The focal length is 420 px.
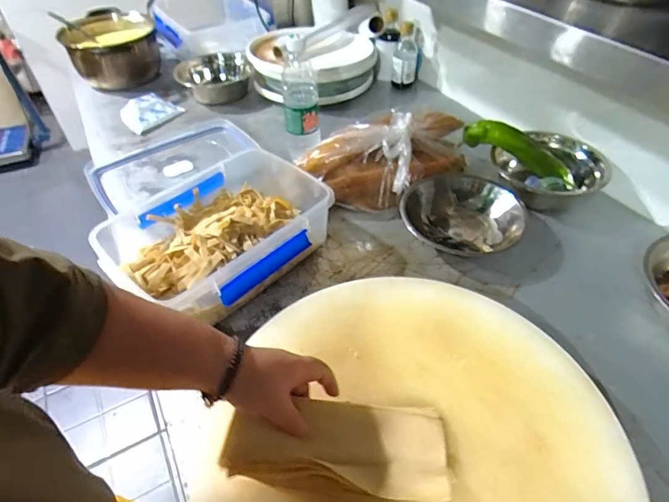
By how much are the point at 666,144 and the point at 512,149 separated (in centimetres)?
22.0

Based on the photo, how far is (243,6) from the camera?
118.0 cm

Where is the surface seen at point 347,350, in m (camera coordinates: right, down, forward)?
(0.015, 0.116, 0.489)

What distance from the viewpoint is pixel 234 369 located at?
1.143ft

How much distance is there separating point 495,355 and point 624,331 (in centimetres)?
22.0

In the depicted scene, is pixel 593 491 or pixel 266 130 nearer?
pixel 593 491

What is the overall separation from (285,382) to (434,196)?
0.439 m

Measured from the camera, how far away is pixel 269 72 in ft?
3.313

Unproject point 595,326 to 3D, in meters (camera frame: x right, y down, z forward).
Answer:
(0.350, 0.102, 0.568)

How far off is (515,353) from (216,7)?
1.312m

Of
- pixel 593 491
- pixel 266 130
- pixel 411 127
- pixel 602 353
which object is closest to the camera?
pixel 593 491

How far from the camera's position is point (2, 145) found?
2.165m

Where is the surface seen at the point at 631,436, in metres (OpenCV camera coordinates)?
(0.326, 0.203, 0.463)

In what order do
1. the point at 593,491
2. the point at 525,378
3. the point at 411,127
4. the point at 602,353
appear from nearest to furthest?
the point at 593,491 < the point at 525,378 < the point at 602,353 < the point at 411,127

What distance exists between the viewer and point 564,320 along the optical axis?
1.891 ft

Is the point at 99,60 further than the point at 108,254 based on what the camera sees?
Yes

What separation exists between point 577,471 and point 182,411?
418mm

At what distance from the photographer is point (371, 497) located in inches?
15.05

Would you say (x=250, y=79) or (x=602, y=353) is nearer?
(x=602, y=353)

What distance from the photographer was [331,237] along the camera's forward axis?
702 millimetres

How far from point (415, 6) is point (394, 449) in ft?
3.105

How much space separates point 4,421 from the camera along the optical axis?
19.7cm

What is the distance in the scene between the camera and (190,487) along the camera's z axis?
1.456ft
